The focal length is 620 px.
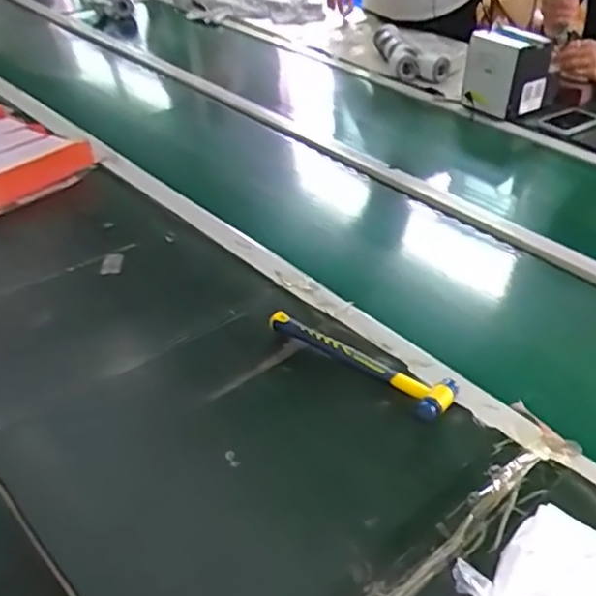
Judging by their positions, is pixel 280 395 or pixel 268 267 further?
pixel 268 267

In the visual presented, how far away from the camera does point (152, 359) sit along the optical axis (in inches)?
31.71

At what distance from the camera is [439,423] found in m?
0.65

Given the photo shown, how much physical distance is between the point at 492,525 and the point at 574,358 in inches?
19.74

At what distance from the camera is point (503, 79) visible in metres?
1.28

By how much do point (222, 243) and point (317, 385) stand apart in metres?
0.32

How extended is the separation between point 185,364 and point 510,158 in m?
0.96

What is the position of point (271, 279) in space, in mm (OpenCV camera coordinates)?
(-34, -24, 877)

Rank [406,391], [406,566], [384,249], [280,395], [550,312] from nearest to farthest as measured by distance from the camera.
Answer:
[406,566], [406,391], [280,395], [550,312], [384,249]

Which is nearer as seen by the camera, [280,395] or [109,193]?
[280,395]

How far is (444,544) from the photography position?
518mm

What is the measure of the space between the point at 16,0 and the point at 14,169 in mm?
1310

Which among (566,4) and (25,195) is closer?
(25,195)

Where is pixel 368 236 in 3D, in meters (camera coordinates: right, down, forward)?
(0.210, -0.176, 1.833)

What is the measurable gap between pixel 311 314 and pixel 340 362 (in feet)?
0.30

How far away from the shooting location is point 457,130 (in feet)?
4.67

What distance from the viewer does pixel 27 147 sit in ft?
3.60

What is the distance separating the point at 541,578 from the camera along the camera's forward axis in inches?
16.94

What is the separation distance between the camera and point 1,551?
4.500 ft

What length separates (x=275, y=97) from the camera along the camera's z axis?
2.60 metres

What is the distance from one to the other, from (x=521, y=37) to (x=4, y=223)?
1002 millimetres

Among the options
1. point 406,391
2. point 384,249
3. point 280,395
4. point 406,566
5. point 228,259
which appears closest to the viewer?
point 406,566

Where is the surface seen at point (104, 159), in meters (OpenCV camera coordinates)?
(-0.326, -0.233, 1.146)
